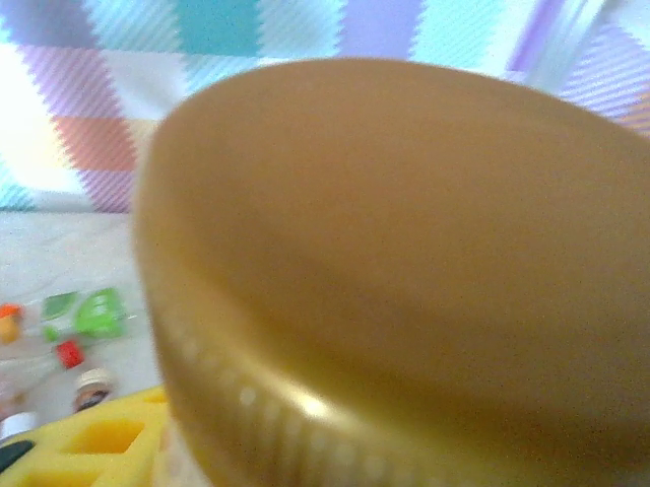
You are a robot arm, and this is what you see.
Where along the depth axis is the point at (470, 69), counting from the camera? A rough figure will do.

About 0.49 m.

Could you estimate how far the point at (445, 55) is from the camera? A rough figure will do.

About 0.47 m.

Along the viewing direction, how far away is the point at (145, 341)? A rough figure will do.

About 0.50 m.

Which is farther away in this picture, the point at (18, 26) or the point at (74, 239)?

The point at (74, 239).

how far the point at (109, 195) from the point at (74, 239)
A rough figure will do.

About 0.08 m.

